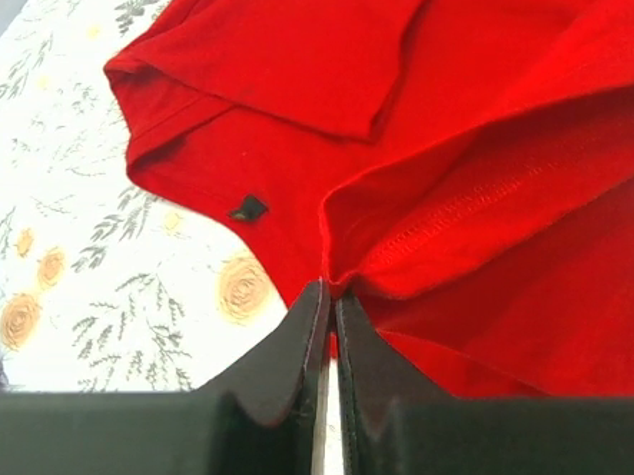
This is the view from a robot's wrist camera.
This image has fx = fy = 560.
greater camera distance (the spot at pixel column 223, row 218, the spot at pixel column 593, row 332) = The spot at pixel column 223, row 218
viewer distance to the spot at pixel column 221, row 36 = 344 mm
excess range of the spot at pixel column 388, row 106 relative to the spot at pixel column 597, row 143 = 110 mm
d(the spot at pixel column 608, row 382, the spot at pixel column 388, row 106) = 158 mm
